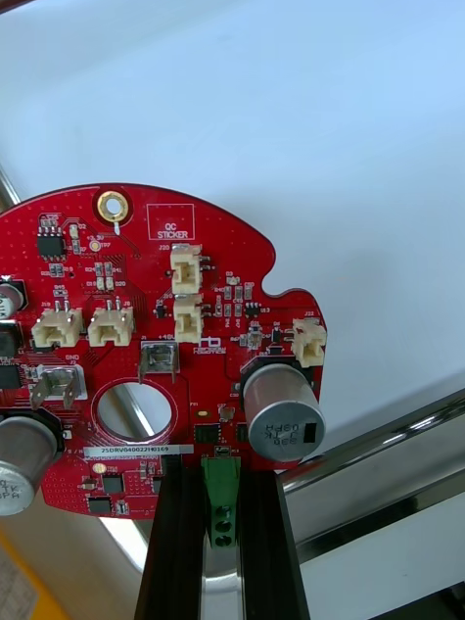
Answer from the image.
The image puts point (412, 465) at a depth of 18 cm.
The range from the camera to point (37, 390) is 9 cm.
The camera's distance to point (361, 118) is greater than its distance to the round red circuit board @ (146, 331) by 5 cm.
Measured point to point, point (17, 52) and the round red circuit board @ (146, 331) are 11 cm apart.
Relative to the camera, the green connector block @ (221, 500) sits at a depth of 10 cm.
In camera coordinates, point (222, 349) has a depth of 10 cm.
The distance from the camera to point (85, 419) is 10 cm.
